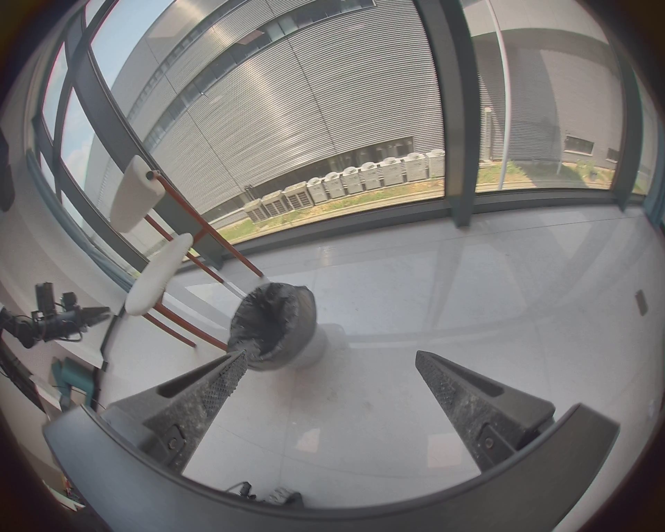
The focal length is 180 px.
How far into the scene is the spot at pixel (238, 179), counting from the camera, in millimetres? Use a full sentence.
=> The spot at pixel (238, 179) appears at a camera distance of 806 millimetres.
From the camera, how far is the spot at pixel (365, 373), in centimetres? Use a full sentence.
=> The estimated depth of the spot at pixel (365, 373) from the camera is 48.2 centimetres.
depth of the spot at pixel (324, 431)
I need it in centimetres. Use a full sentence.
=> The camera is separated from the spot at pixel (324, 431) by 40.4 centimetres.
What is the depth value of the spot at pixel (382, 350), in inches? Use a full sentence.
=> Seen from the camera, the spot at pixel (382, 350) lies at a depth of 20.1 inches.
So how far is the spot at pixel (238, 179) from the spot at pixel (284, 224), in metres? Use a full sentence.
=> Measured in 3D, the distance from the spot at pixel (238, 179) to the spot at pixel (284, 224) is 0.354 metres.
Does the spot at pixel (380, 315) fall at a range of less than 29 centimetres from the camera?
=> Nope.
